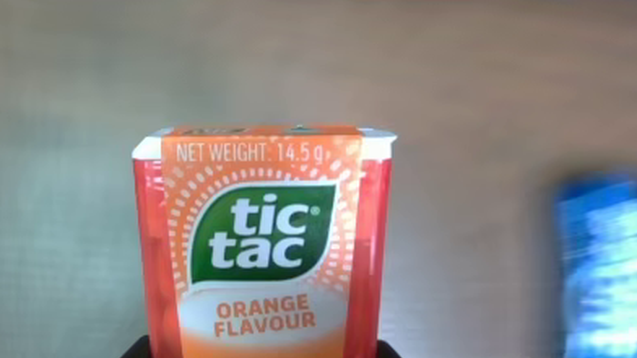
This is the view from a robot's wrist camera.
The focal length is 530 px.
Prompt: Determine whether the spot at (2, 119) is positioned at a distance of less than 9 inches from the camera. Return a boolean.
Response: true

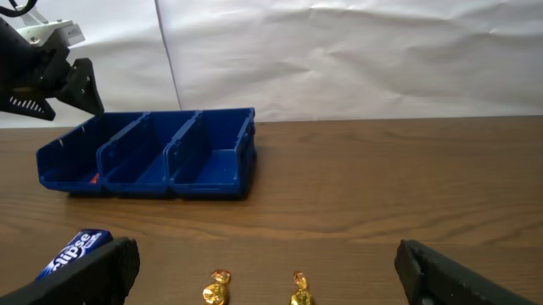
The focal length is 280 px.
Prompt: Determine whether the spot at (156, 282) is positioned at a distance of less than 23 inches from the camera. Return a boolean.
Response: true

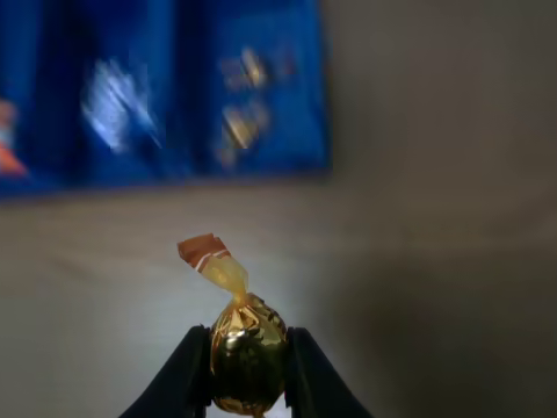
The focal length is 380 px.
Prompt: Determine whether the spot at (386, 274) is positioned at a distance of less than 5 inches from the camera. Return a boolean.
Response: false

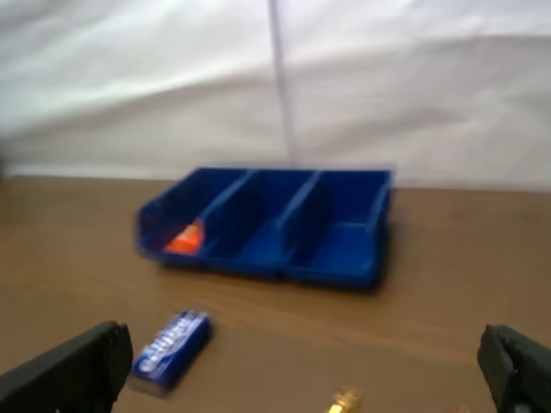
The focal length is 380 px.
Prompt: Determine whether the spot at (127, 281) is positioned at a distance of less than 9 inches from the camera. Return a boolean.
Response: false

